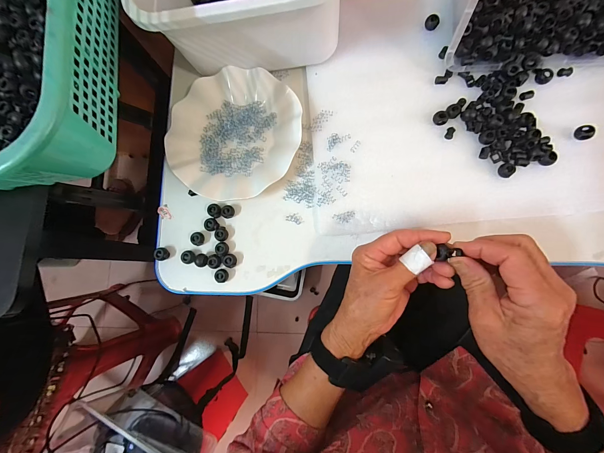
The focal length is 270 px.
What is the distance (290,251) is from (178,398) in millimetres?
586

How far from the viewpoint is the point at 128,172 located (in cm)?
117.4

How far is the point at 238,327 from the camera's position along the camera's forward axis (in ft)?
3.27

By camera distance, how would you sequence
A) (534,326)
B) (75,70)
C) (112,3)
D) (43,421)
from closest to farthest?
(534,326)
(75,70)
(112,3)
(43,421)

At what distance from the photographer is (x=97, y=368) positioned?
2.292 feet

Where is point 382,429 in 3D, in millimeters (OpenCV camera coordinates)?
(87, 219, 291)

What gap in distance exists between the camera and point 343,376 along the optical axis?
0.28 metres

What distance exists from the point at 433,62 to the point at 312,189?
237 millimetres

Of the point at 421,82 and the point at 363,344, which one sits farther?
the point at 421,82

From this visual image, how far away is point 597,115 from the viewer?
1.102ft

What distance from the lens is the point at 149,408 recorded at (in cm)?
65.7

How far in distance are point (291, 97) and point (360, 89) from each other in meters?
0.10

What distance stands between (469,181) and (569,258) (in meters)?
0.15

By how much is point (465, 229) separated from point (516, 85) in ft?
0.64

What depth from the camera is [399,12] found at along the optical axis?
378 mm

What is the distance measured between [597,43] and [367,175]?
1.035 ft

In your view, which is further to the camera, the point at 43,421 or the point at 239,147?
the point at 43,421

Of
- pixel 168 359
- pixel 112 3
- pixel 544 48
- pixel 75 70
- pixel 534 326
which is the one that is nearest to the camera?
pixel 534 326

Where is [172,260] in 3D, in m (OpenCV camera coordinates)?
(-0.176, 0.046, 0.367)

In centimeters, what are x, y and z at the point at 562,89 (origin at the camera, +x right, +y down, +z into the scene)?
(33.2, -17.5, 34.3)

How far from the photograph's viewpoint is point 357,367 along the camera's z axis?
0.976ft

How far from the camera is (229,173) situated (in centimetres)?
37.1
